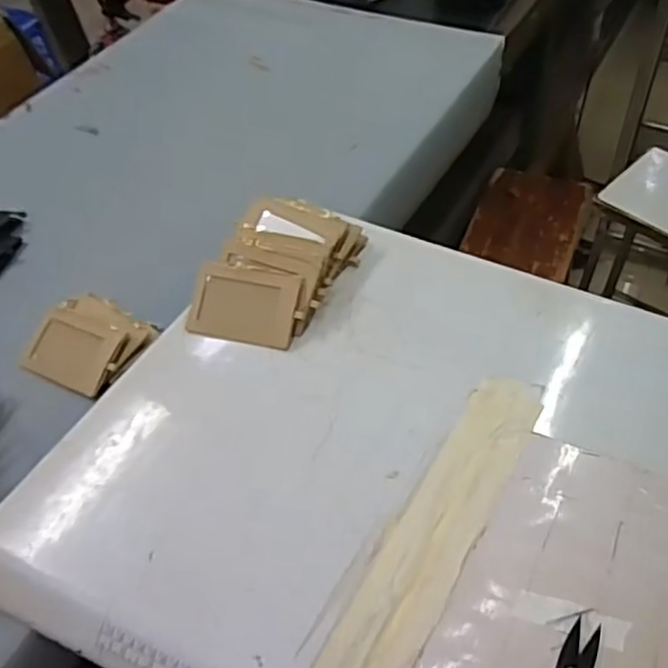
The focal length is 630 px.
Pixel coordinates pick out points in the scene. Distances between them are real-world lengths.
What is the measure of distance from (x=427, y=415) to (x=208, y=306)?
251mm

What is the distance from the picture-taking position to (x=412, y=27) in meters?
1.124

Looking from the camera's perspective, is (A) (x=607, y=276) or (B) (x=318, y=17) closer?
(B) (x=318, y=17)

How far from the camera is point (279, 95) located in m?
1.053

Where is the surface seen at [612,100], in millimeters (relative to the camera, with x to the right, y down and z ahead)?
(760, -623, 1729)

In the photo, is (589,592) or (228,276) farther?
(228,276)

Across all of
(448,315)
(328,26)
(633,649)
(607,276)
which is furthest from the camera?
(607,276)

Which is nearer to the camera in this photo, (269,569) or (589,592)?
(589,592)

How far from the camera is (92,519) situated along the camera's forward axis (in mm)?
540

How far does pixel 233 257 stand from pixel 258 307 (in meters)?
0.064

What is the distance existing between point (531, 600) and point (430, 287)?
343 mm

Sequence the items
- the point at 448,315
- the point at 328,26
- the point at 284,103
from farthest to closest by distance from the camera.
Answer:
the point at 328,26 > the point at 284,103 > the point at 448,315

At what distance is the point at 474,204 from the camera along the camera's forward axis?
135.7 cm

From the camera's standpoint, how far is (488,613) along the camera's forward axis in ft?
1.448

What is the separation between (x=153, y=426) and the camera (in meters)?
0.592

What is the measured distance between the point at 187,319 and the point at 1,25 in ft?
3.414

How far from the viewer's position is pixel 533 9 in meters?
1.199

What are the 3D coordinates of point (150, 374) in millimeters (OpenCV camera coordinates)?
(-170, 44, 639)

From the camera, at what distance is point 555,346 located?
2.016 ft

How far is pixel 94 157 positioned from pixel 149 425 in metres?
0.541

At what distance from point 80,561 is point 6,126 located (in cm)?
74.4

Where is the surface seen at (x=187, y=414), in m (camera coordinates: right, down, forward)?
(-0.129, 0.077, 0.593)

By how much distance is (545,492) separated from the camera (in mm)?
503
